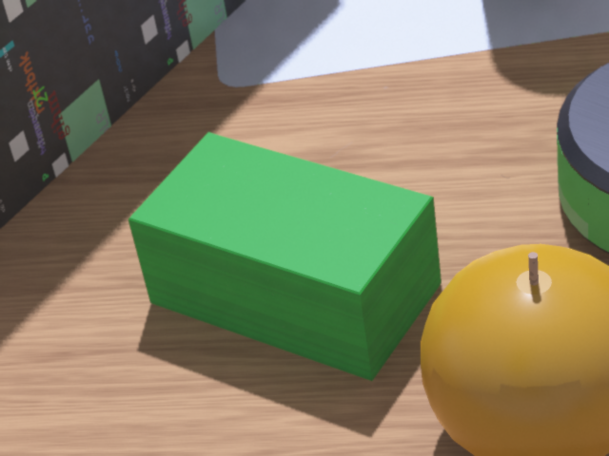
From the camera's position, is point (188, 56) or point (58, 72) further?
point (188, 56)

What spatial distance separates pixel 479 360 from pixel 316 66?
223 millimetres

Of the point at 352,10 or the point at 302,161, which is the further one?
the point at 352,10

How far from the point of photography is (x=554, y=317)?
1.399 feet

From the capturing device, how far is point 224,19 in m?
0.65

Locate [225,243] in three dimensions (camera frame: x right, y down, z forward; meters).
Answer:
(-0.025, 0.005, 0.495)

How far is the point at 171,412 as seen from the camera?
0.50 m

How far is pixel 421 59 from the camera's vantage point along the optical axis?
0.62m

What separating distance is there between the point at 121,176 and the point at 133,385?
0.11 meters

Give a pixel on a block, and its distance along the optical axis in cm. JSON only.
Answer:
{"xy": [289, 253], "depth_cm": 48.9}

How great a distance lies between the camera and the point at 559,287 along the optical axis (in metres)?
0.43

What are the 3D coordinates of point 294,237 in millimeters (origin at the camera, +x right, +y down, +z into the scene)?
(-3, 3, 493)

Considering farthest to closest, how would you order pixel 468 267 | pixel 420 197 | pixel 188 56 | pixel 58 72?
pixel 188 56 > pixel 58 72 > pixel 420 197 > pixel 468 267

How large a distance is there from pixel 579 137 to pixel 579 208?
24mm

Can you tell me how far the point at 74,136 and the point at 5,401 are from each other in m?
0.12

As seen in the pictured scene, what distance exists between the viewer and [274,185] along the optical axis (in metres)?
0.51

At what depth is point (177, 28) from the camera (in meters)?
0.63

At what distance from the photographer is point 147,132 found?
60.7cm
